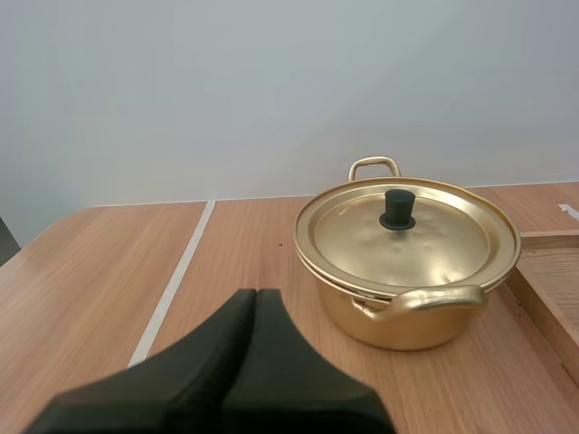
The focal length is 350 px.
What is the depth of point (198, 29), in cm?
39.4
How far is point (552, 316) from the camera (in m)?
0.254
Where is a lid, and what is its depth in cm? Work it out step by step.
Location: (384, 237)
Opposite edges: (310, 200), (503, 279)
Size in the image = √((503 − 310)² + (279 − 200)²) = 209 px
Real size ≈ 16.9 cm
Depth = focal length × real size / size in the image = 350 × 16.9 / 209 = 28.3 cm
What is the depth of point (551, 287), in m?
0.298
